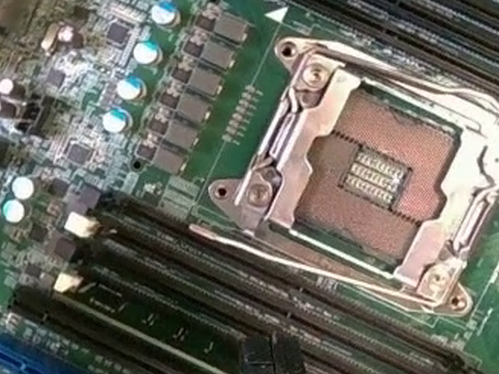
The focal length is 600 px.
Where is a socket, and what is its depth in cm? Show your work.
Pixel: (371, 172)
Edge pixels: (264, 137), (487, 215)
Size in the image = √((487 - 264)² + (215 - 137)²) = 236 px
Actual size ≈ 8.2 cm
Distance = focal length × actual size / size in the image = 600 × 8.2 / 236 = 20.8 cm
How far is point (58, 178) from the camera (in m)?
0.221
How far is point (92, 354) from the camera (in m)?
0.224
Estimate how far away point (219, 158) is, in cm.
21.7
